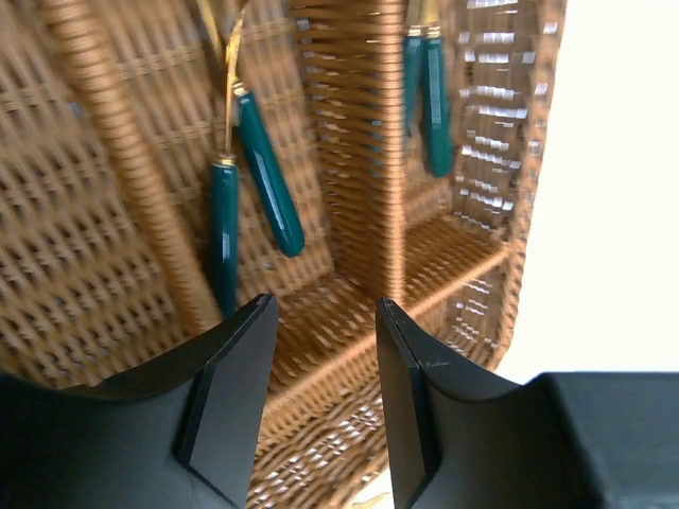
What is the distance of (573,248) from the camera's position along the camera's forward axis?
455 millimetres

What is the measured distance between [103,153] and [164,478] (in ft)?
0.399

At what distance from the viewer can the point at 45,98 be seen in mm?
130

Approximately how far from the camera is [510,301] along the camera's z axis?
0.917 ft

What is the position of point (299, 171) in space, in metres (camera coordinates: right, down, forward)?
(-0.019, -0.041, 0.198)

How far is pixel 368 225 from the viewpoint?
190 mm

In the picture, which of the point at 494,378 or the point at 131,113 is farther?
the point at 131,113

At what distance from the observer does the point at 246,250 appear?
201 mm

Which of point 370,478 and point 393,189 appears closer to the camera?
point 393,189

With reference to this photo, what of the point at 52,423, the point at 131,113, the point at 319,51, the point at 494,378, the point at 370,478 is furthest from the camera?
the point at 370,478

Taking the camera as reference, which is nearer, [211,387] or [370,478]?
[211,387]

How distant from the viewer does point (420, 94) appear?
0.704 ft

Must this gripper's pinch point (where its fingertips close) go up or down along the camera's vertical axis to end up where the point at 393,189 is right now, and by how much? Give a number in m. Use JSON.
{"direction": "up", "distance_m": 0.044}

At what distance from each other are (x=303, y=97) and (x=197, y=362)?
0.134 meters

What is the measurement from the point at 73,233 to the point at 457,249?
19.0cm

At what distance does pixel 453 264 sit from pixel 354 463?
14.4cm

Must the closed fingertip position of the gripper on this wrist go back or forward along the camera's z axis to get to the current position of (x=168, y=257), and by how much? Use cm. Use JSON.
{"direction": "back", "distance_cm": 2.5}

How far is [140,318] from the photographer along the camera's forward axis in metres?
0.182

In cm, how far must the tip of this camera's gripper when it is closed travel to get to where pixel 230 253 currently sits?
5.5

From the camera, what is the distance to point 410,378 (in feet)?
0.258

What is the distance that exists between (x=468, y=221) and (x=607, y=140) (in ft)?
0.756

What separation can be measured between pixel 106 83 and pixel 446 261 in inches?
7.37

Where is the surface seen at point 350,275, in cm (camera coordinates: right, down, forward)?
(0.6, 0.9, 22.8)

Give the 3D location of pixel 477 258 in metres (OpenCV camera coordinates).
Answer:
(0.078, 0.000, 0.235)

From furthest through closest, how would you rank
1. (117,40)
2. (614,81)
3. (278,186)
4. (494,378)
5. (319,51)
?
(614,81)
(278,186)
(319,51)
(117,40)
(494,378)

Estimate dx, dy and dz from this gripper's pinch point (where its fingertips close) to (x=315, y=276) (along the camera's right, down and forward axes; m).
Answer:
(-0.007, -0.007, 0.085)

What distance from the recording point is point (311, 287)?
0.231m
